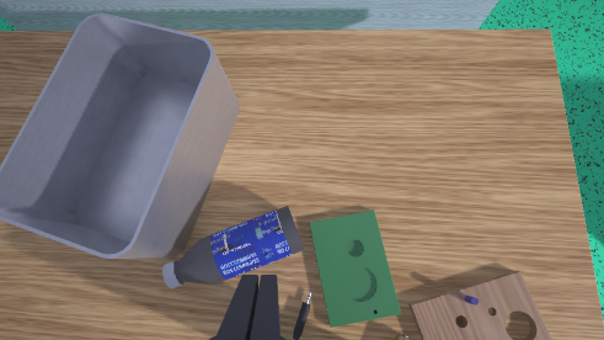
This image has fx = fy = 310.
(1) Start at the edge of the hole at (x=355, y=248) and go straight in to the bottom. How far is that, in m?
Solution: 0.005
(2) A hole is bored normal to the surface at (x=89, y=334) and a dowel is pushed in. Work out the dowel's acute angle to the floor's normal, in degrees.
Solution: 0
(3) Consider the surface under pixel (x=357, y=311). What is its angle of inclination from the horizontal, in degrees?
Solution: 0
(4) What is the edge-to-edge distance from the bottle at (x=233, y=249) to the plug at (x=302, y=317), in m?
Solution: 0.051
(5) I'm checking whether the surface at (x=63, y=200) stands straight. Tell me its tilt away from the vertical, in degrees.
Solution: 0
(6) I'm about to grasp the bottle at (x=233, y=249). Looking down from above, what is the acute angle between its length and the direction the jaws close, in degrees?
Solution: 20
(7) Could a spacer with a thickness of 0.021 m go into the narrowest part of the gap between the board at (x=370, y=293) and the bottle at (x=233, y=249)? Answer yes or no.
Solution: no
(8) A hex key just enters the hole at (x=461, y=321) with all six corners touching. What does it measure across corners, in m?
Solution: 0.013
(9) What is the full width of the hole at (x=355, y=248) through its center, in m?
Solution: 0.021
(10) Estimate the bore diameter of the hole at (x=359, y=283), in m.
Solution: 0.041
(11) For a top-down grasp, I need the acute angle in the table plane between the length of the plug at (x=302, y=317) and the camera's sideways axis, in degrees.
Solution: 71
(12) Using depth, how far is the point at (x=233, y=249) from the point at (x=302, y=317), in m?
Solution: 0.118
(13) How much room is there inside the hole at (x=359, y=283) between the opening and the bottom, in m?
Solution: 0.003
